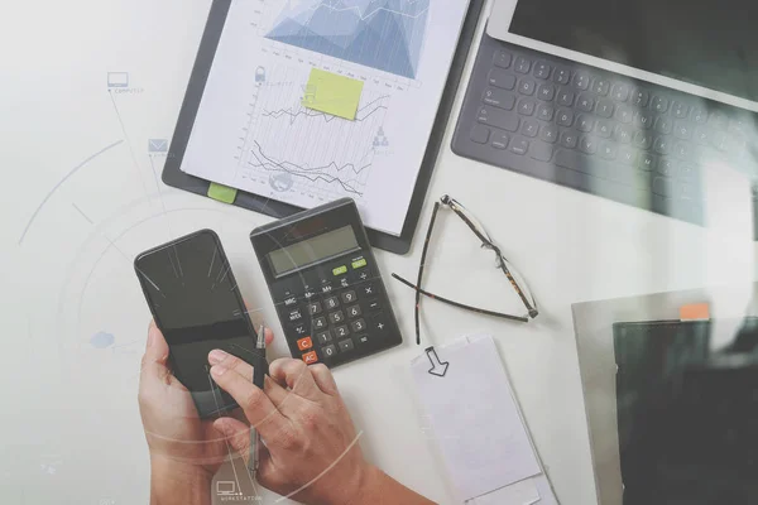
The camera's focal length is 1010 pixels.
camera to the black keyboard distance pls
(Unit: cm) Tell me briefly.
The distance from the camera to the black keyboard is 84.3 centimeters.
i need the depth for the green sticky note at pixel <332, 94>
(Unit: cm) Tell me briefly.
The distance from the camera to the green sticky note at pixel <332, 94> is 84.1 centimeters.
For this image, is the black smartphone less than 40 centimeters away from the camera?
nope
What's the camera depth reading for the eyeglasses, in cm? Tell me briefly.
The camera sees the eyeglasses at a depth of 84.7 centimeters.
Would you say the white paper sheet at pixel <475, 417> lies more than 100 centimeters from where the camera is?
nope
